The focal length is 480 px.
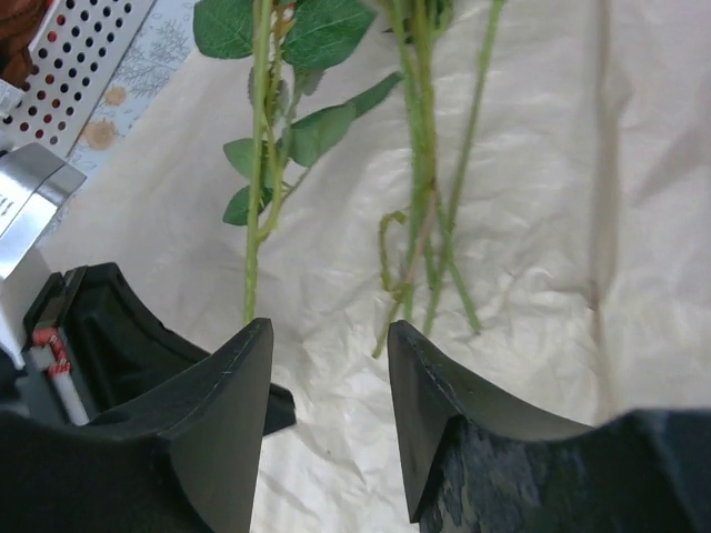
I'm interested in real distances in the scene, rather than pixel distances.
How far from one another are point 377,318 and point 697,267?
192 millimetres

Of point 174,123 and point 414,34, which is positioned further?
point 174,123

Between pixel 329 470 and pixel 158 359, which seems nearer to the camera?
pixel 158 359

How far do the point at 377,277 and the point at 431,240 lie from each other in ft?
0.157

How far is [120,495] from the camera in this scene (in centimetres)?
5.0

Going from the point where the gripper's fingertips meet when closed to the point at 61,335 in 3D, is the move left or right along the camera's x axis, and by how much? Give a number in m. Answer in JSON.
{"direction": "left", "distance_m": 0.101}

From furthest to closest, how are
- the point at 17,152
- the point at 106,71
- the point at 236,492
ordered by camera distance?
the point at 106,71
the point at 17,152
the point at 236,492

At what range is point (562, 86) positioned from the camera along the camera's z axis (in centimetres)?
34.5

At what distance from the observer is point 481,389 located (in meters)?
0.091

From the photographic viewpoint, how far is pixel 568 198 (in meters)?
0.334

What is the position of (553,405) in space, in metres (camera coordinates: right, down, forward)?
(0.129, 0.092, 0.319)

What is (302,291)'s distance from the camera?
1.200ft

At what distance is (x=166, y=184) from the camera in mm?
404

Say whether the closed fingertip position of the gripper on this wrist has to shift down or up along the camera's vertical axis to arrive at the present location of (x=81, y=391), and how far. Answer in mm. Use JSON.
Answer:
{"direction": "down", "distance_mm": 28}

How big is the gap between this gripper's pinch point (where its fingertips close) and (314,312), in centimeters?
21.3

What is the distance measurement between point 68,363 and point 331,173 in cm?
24.6

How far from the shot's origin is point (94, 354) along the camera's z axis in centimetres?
18.3

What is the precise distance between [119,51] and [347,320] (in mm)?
322

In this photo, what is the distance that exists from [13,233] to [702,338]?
300 millimetres

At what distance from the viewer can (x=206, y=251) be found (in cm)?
38.9

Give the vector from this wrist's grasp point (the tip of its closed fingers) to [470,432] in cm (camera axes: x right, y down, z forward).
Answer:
(2.4, 0.2, -8.4)

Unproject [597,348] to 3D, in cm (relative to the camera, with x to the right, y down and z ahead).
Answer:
(14.9, 5.1, 30.4)

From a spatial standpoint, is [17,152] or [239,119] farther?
[239,119]

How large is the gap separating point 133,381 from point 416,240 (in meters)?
0.220

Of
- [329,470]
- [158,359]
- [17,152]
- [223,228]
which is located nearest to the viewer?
[17,152]

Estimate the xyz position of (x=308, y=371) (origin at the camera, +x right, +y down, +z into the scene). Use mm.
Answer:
(-35, 77, 353)

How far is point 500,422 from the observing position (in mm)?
71
